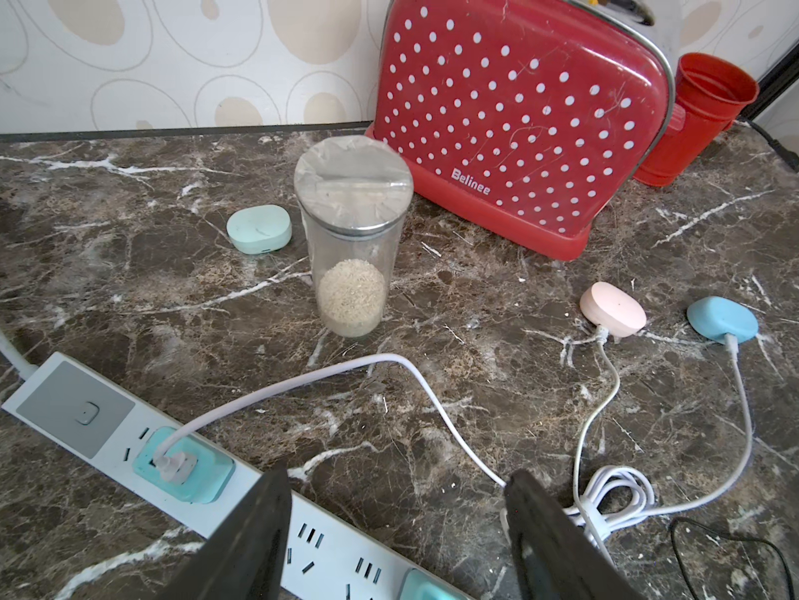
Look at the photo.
Question: Does a 3 inches opening suffice to grasp the mint case seen at <259, 229> across its width? Return JSON.
Answer: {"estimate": true}

Question: How far does the strip seen at <75, 410> lie from the point of view of this shot? (in inches) Round it. Return JSON.
Answer: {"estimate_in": 9}

Question: So how far away from us is the jar seen at <352, 244> in this picture? (in inches) Round it. Return JSON.
Answer: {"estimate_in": 7}

